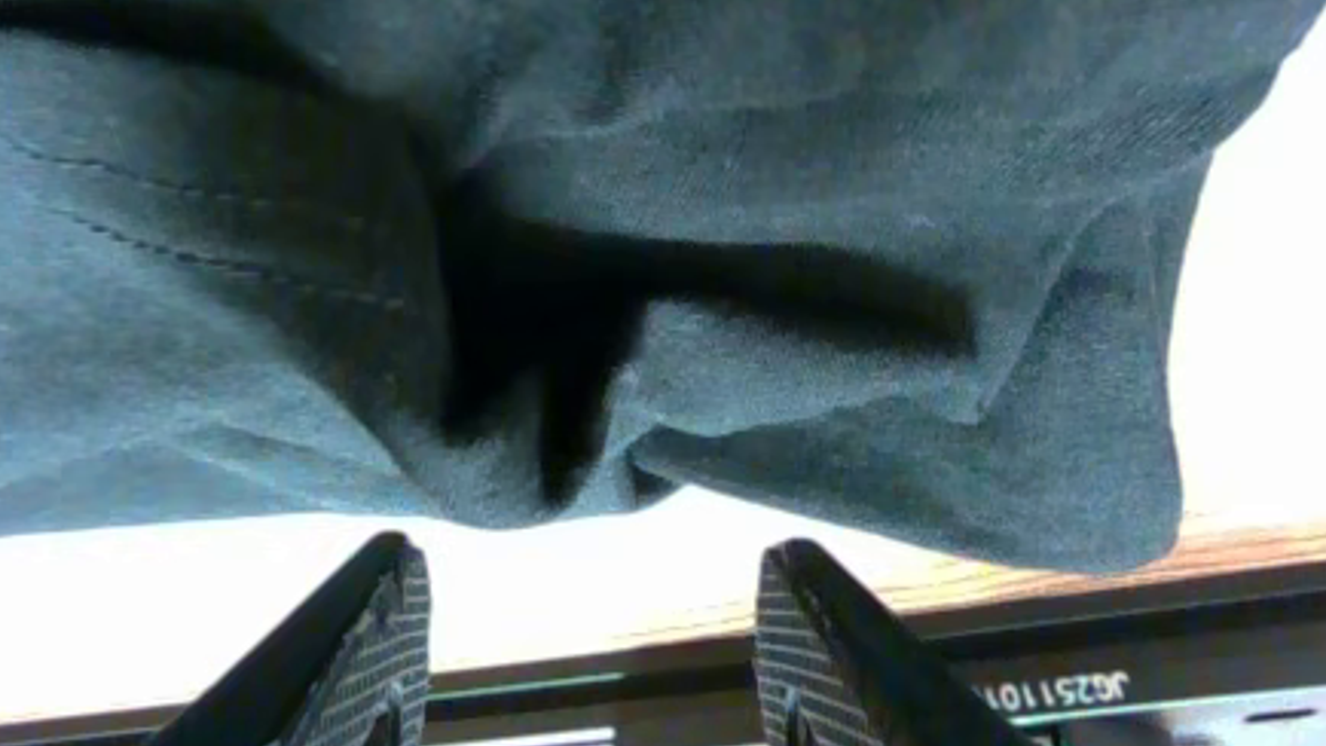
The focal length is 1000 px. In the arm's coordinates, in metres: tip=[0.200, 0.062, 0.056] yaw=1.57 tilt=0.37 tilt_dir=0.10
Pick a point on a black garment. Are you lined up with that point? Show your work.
Black garment: at (499, 105)
Where the gripper would land: (577, 295)
Error right in the image ≈ -0.007 m
Error up in the image ≈ 0.029 m
Image right, in the arm's axes = (cos(yaw), sin(yaw)) = (cos(1.57), sin(1.57)) = (0.001, 1.000)
Image up, in the arm's axes = (-sin(yaw), cos(yaw)) = (-1.000, 0.001)
Move = error right × image right + error up × image up = -0.007 × (0.001, 1.000) + 0.029 × (-1.000, 0.001) = (-0.029, -0.007) m
Target = tip + move = (0.200, 0.062) + (-0.029, -0.007) = (0.171, 0.055) m
Length of the move = √((-0.029)² + (-0.007)²) = 0.030 m
Lined up (within 0.02 m)? 0.030 ≥ 0.02, so no
